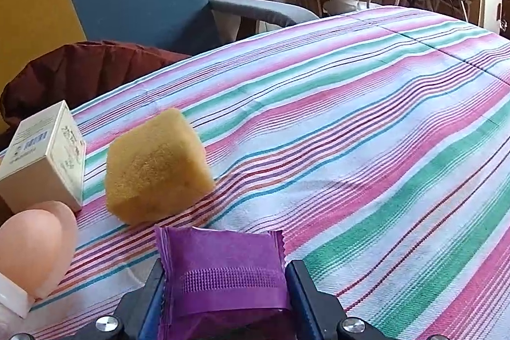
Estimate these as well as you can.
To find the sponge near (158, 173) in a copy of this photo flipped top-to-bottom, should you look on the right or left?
left
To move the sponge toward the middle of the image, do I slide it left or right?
right
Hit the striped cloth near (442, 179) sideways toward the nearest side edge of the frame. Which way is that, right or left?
right
